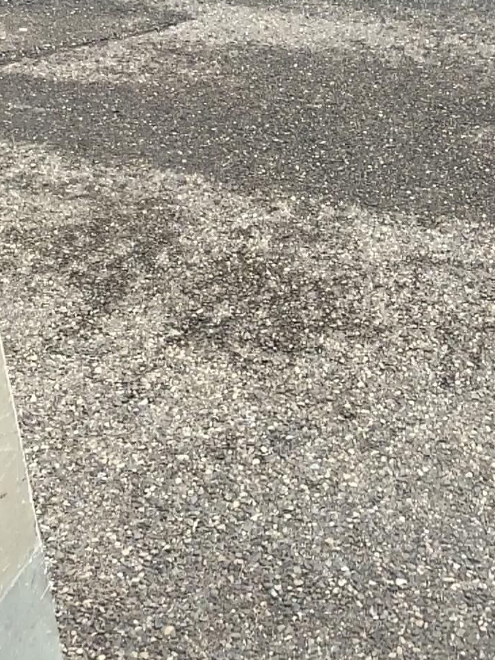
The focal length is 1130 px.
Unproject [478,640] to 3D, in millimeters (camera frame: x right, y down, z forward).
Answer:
(400, 535, 1978)

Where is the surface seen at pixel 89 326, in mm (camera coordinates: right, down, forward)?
(-380, -13, 2791)

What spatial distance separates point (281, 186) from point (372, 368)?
3.05 feet

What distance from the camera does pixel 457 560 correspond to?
2135 millimetres

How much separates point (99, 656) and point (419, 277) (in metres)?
1.40

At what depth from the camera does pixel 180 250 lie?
10.1 feet

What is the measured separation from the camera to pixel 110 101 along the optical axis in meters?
3.92

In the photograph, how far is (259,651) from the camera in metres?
1.98

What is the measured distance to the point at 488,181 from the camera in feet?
11.2

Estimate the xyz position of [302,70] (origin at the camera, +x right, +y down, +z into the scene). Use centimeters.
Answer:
(20, -97, 417)

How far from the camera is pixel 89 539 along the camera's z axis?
86.2 inches

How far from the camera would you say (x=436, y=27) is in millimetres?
4562

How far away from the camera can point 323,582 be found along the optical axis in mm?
2104

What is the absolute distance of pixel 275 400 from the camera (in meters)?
2.55
